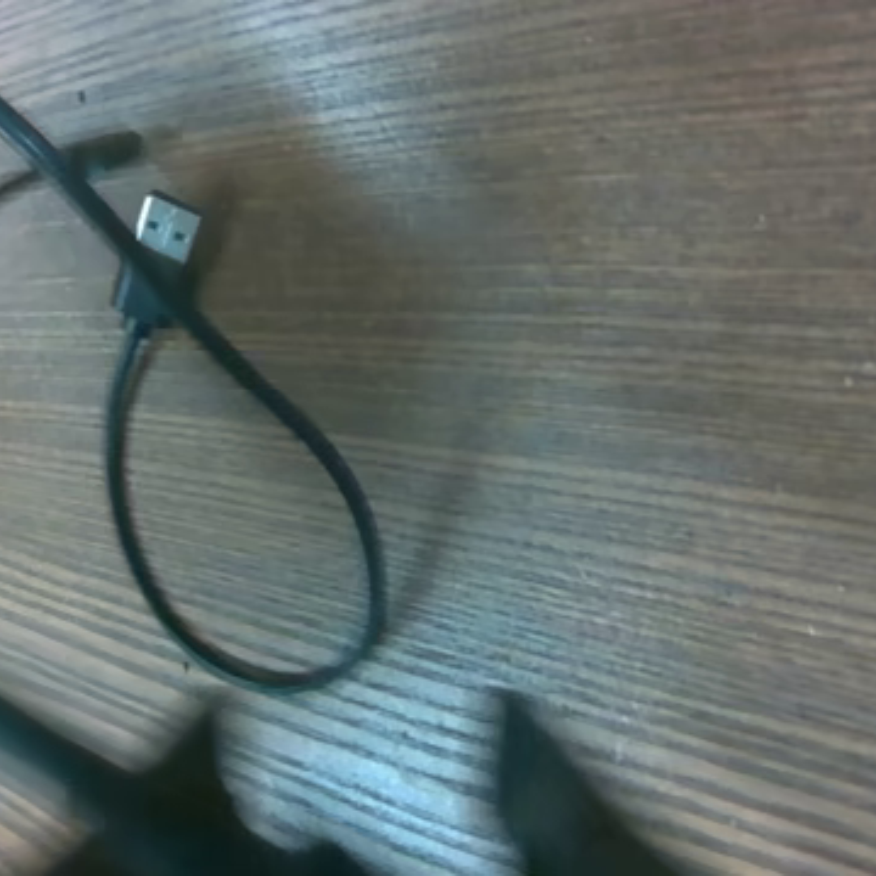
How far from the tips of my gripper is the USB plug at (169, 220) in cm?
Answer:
I'd put it at 13.0cm.
